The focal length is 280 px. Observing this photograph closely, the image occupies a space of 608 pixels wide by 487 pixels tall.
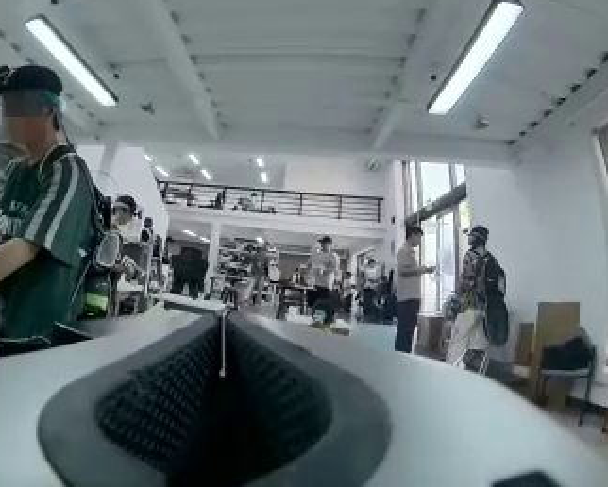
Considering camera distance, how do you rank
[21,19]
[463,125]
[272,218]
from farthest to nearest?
[272,218] > [463,125] > [21,19]

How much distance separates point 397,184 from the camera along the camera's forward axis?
19.762ft

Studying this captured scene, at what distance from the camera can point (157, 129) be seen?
11.122 ft

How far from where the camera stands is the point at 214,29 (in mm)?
1846

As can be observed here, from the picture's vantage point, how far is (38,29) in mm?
1150

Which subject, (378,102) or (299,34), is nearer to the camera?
(299,34)

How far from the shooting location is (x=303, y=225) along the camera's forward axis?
225.67 inches

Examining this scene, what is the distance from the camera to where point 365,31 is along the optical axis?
1964 millimetres

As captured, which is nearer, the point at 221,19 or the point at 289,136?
the point at 221,19

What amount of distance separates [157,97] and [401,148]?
125.95 inches

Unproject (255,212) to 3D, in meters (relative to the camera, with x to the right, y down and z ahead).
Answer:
(-0.923, -0.591, 5.552)

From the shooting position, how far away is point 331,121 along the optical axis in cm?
342.5

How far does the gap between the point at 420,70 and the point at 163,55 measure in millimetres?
2425

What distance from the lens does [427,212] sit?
6329mm

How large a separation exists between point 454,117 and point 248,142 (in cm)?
264.6

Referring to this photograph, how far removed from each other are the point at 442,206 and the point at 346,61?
4.440 meters

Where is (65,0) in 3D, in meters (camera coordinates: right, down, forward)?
(-1.874, -1.928, 1.218)

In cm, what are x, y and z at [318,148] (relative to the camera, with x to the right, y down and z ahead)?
(21.8, -121.6, 363.0)

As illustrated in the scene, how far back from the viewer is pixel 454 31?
1.919 metres

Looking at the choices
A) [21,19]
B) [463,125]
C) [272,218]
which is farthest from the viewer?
[272,218]

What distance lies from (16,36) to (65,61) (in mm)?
950

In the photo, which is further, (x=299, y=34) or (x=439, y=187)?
(x=439, y=187)

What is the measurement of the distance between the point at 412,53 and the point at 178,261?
12.415ft
